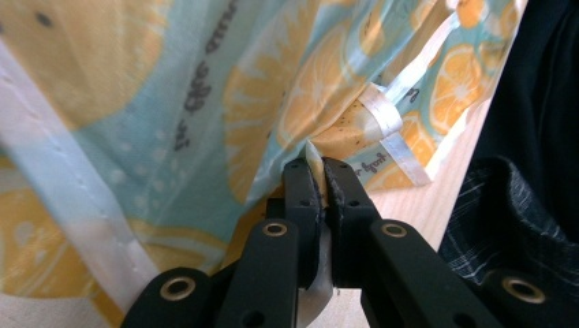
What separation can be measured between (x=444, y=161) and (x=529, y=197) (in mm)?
81

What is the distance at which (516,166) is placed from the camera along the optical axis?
0.700ft

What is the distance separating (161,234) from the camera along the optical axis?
91 mm

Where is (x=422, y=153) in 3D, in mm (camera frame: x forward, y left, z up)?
(130, -58, 5)

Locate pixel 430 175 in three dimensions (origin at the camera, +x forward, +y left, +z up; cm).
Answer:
(13.0, -6.2, -0.5)

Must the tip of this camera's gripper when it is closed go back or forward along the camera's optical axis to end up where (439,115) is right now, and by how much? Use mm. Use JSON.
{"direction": "forward", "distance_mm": 23}

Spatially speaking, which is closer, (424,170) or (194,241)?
(194,241)

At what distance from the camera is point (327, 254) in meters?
0.084

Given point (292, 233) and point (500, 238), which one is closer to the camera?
point (292, 233)

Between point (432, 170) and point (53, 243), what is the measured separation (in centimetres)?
14.6

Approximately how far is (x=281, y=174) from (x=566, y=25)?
31.7 centimetres

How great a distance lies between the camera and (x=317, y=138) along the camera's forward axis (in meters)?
0.105

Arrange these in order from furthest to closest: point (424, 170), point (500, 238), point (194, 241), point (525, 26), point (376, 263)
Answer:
1. point (525, 26)
2. point (500, 238)
3. point (424, 170)
4. point (194, 241)
5. point (376, 263)

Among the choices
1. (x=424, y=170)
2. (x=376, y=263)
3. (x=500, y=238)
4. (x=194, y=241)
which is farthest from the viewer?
(x=500, y=238)

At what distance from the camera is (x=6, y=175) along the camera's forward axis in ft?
0.297

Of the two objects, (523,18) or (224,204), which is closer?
(224,204)

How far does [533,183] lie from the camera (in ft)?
0.676

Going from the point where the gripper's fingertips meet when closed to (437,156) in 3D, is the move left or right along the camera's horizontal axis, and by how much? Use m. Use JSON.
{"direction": "right", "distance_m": 0.058}

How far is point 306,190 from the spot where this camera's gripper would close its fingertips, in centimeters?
2.9

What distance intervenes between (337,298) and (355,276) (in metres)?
0.039

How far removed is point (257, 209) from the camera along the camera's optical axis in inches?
3.80

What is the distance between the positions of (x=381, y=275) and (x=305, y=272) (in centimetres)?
2.3

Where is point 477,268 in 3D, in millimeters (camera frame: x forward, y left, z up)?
(176, -112, -62)

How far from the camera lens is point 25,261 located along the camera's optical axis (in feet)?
0.308

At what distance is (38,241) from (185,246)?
50 millimetres

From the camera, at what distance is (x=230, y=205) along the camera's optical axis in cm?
9.3

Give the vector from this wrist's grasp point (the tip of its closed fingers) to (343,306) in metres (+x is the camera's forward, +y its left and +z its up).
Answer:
(0.001, -0.011, -0.048)
